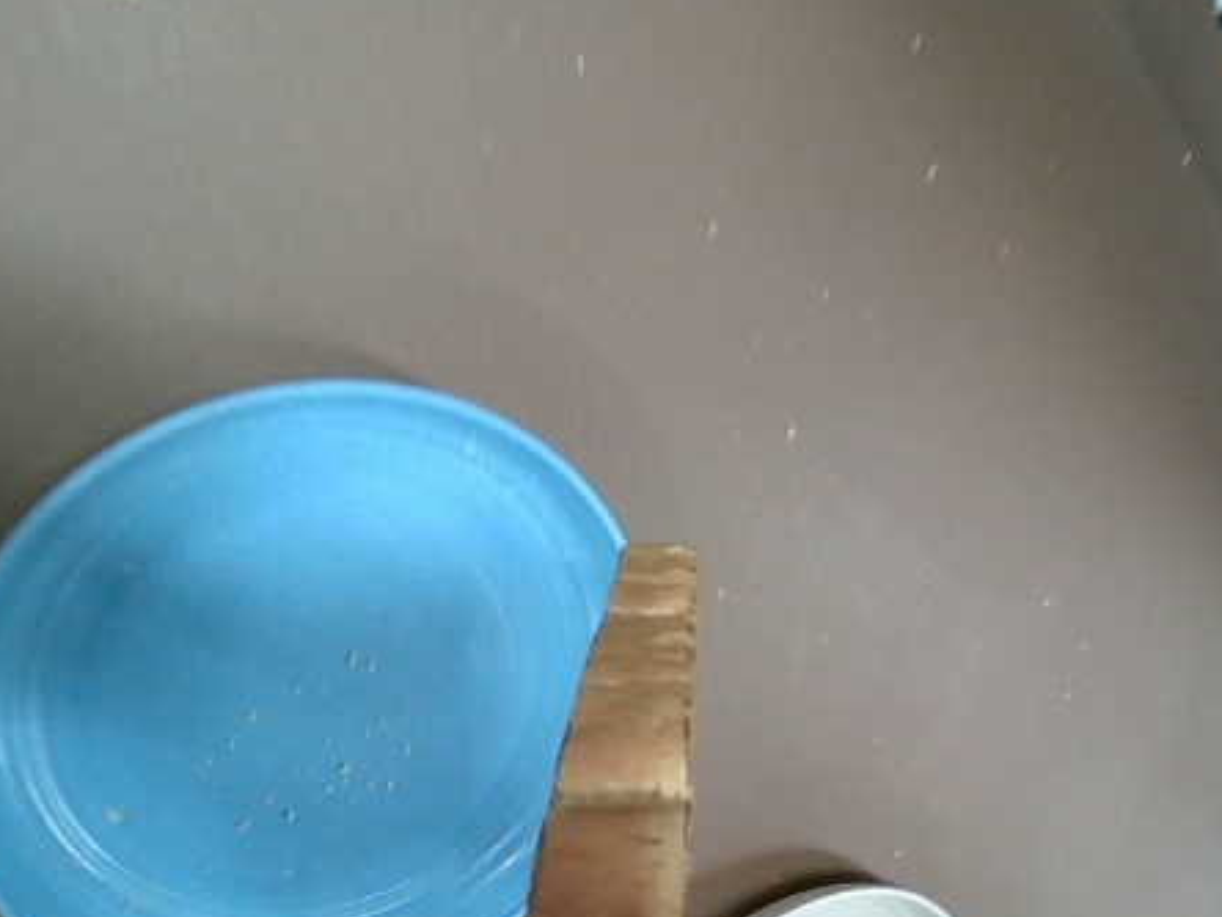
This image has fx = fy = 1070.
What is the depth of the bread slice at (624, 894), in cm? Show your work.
Real size ≈ 1.8 cm
Edge pixels: (531, 891), (685, 897)
Size in pixels = √((685 - 531)² + (897 - 891)²) = 154 px
Depth = focal length × real size / size in pixels = 1070 × 1.8 / 154 = 12.5 cm
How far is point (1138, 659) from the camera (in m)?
0.54
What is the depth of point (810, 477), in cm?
39.6
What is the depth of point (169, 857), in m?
0.31
